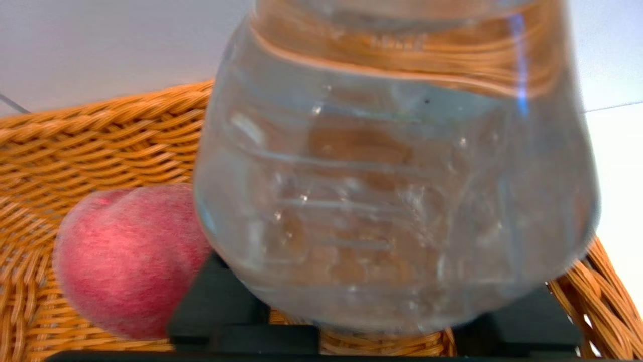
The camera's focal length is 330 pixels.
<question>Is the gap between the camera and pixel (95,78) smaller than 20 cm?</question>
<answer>yes</answer>
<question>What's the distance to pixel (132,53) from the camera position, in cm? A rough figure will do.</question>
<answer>14 cm</answer>
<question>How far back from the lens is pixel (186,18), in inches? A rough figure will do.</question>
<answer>5 in</answer>
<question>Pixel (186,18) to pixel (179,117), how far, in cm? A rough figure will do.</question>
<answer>4 cm</answer>
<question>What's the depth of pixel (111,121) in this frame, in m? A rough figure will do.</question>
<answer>0.14 m</answer>
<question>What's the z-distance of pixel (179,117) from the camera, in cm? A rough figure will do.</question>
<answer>15 cm</answer>
